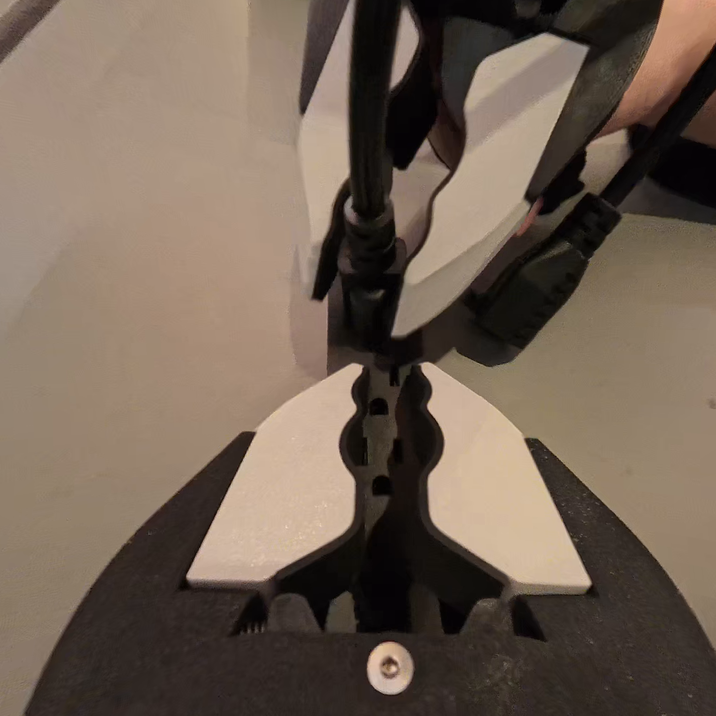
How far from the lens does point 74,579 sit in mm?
140

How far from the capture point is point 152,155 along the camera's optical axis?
23.9cm

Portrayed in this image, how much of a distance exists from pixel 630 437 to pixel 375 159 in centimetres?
15.5

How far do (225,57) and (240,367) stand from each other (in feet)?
0.729

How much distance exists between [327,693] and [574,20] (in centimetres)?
15.8

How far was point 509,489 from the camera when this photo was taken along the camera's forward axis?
0.075 metres

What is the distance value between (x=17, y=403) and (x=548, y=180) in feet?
0.698

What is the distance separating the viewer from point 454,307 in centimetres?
19.1

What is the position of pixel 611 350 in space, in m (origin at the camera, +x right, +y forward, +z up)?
(0.124, 0.177, 0.002)

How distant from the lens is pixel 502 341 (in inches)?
7.11

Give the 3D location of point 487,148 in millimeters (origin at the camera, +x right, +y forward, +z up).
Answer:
(38, 115, 59)

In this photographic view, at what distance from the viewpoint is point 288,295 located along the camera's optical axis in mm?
195

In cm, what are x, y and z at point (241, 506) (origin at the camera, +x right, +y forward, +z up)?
(-2.2, 7.6, -3.0)

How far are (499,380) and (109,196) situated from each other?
21.9 cm

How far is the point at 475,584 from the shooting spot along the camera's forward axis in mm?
61

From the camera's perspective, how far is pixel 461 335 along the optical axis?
0.184 metres

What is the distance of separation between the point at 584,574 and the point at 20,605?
0.178m

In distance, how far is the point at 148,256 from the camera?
0.206 meters
